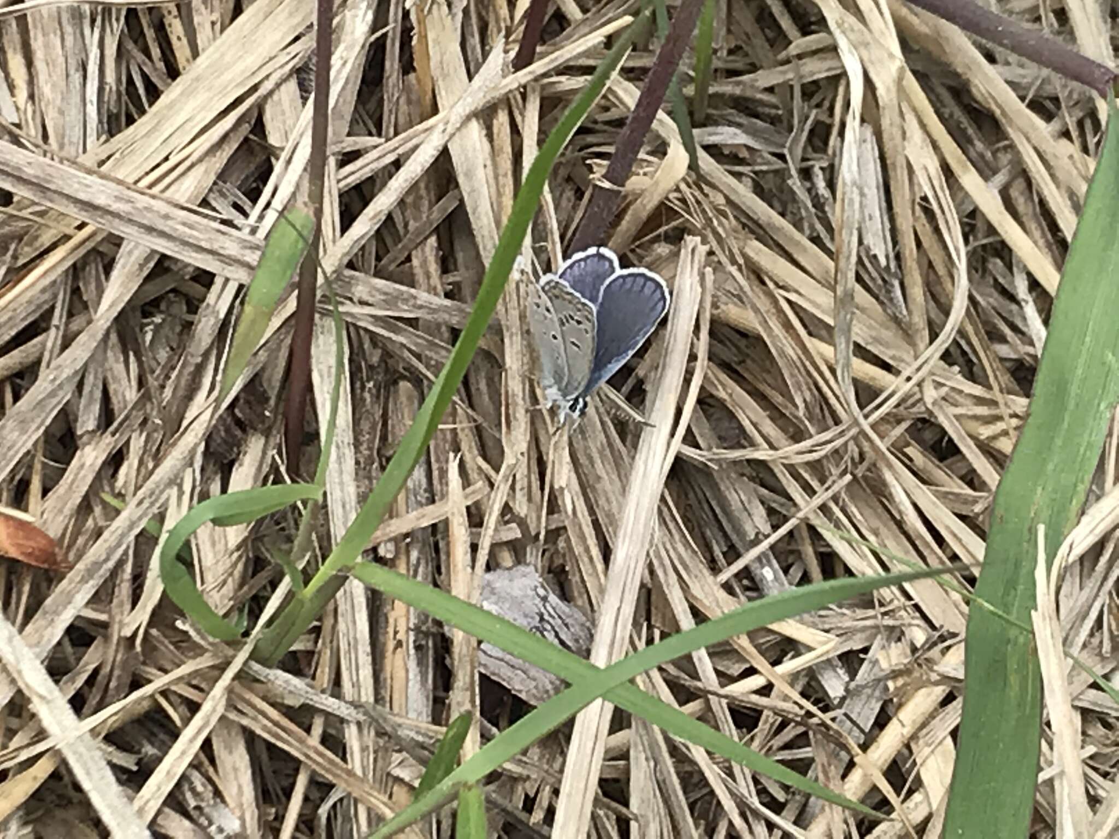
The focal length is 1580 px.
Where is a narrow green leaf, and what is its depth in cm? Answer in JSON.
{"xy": [447, 375], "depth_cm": 14.4}
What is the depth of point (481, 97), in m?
0.182
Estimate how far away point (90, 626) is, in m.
0.169
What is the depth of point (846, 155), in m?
0.182
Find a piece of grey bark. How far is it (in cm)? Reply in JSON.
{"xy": [535, 618], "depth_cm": 17.2}
